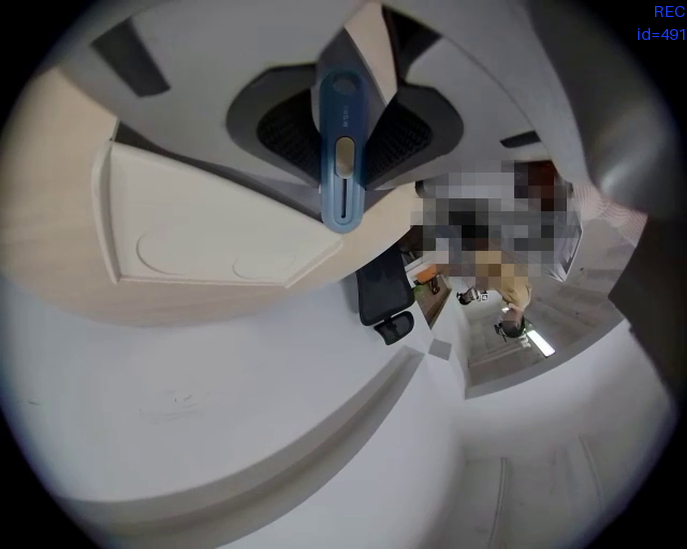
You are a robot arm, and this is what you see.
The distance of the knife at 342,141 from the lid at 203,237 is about 14 centimeters.
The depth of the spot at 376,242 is 49 centimeters.
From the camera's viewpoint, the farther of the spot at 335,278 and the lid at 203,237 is the spot at 335,278.
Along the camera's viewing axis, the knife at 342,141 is 9 centimeters out.
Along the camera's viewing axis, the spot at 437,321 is 227 centimeters out.
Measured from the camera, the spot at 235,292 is 41 centimeters away.
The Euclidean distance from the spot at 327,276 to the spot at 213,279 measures 42 centimeters.
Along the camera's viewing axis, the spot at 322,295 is 104 centimeters out.
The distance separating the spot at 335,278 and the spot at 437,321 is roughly 233 centimeters.
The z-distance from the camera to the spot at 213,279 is 18 centimeters.
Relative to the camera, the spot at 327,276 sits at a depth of 59 centimeters.
